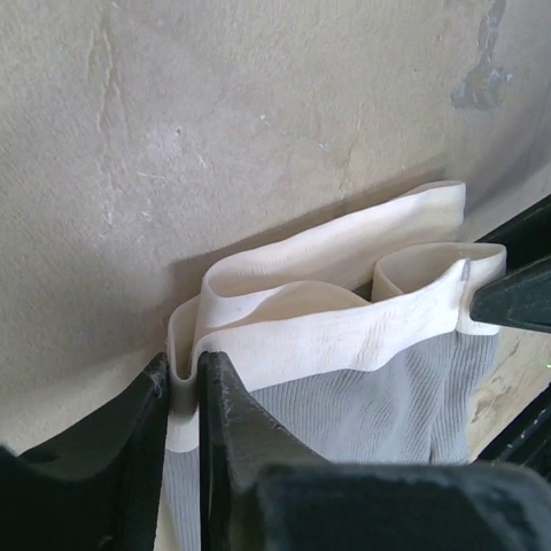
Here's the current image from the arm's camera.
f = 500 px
Centering the tool tip on the ribbed grey fabric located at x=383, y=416 calls for a sideways translation of 8.5 centimetres to the right.
The ribbed grey fabric lies at roughly 23.3 centimetres from the camera.
